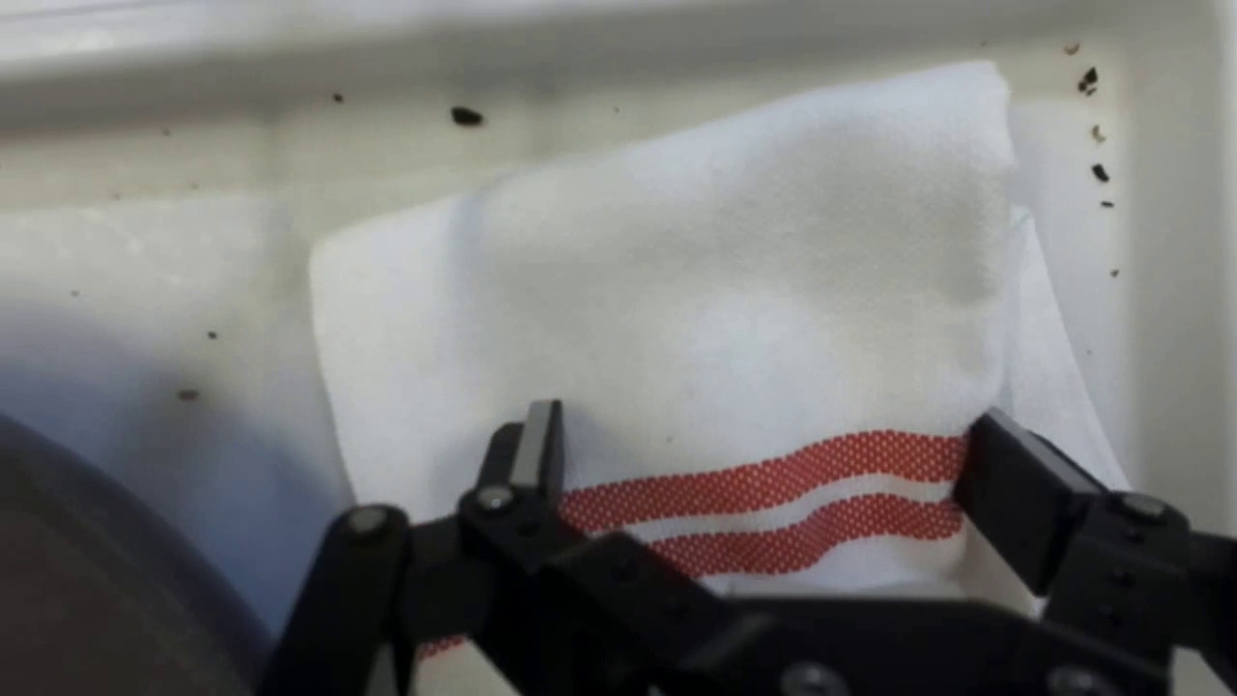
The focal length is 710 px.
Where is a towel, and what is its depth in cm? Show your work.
Position in the image: (732, 281)
Edges: (338, 432), (1015, 309)
Apparent size = sqrt((1015 - 338)^2 + (432 - 309)^2) = 688 px
Physical size: about 15.4 cm
Distance from the camera = focal length * physical size / apparent size = 710 * 15.4 / 688 = 15.9 cm
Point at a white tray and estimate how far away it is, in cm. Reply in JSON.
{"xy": [190, 160], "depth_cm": 16.3}
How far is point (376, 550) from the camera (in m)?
0.100
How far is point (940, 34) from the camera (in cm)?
15.0
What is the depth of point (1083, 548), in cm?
9.9
